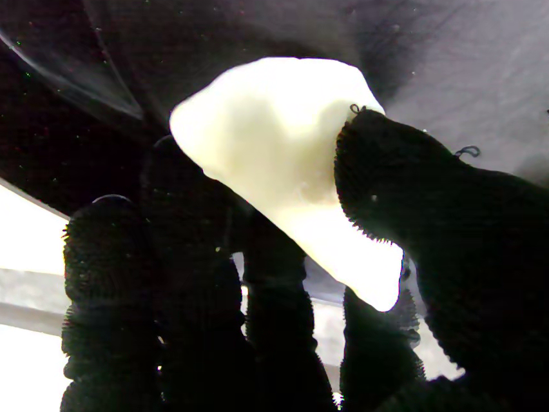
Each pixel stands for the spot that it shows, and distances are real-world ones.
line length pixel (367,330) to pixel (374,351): 0.7 centimeters
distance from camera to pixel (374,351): 11.4 centimeters
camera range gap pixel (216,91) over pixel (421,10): 2.5 centimeters
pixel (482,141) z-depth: 8.7 centimeters
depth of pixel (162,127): 10.5 centimeters
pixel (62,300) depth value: 41.9 centimeters
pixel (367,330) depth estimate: 11.8 centimeters
